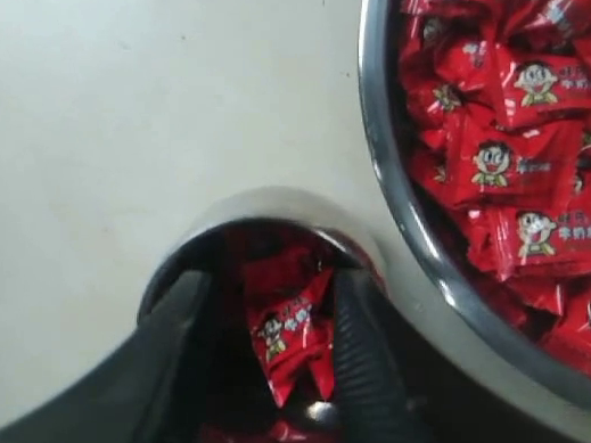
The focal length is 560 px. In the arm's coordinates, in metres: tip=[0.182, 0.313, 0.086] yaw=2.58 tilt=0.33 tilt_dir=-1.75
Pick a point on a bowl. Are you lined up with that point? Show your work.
Bowl: at (376, 83)
Spot straight below the gripper: (296, 247)
Error right in the image ≈ 0.024 m
Error up in the image ≈ 0.054 m
Image right, in the arm's axes = (cos(yaw), sin(yaw)) = (cos(2.58), sin(2.58)) = (-0.846, 0.533)
Image up, in the arm's axes = (-sin(yaw), cos(yaw)) = (-0.533, -0.846)
Move = error right × image right + error up × image up = 0.024 × (-0.846, 0.533) + 0.054 × (-0.533, -0.846) = (-0.049, -0.033) m
Target = tip + move = (0.182, 0.313) + (-0.049, -0.033) = (0.133, 0.280) m
Length of the move = √((-0.049)² + (-0.033)²) = 0.059 m
Lined up (within 0.02 m)? 0.059 ≥ 0.02, so no
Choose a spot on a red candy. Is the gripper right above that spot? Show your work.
Red candy: at (285, 328)
Spot straight below the gripper: (296, 247)
Error right in the image ≈ -0.003 m
Error up in the image ≈ -0.025 m
Image right, in the arm's axes = (cos(yaw), sin(yaw)) = (cos(2.58), sin(2.58)) = (-0.846, 0.533)
Image up, in the arm's axes = (-sin(yaw), cos(yaw)) = (-0.533, -0.846)
Move = error right × image right + error up × image up = -0.003 × (-0.846, 0.533) + (-0.025) × (-0.533, -0.846) = (0.016, 0.020) m
Target = tip + move = (0.182, 0.313) + (0.016, 0.020) = (0.198, 0.333) m
Length of the move = √(0.016² + 0.020²) = 0.026 m
Lined up (within 0.02 m)? 0.026 ≥ 0.02, so no
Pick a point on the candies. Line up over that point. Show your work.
Candies: at (518, 140)
Spot straight below the gripper: (296, 247)
Error right in the image ≈ 0.070 m
Error up in the image ≈ 0.038 m
Image right, in the arm's axes = (cos(yaw), sin(yaw)) = (cos(2.58), sin(2.58)) = (-0.846, 0.533)
Image up, in the arm's axes = (-sin(yaw), cos(yaw)) = (-0.533, -0.846)
Move = error right × image right + error up × image up = 0.070 × (-0.846, 0.533) + 0.038 × (-0.533, -0.846) = (-0.079, 0.005) m
Target = tip + move = (0.182, 0.313) + (-0.079, 0.005) = (0.103, 0.318) m
Length of the move = √((-0.079)² + 0.005²) = 0.079 m
Already lined up (within 0.02 m)? 0.079 ≥ 0.02, so no
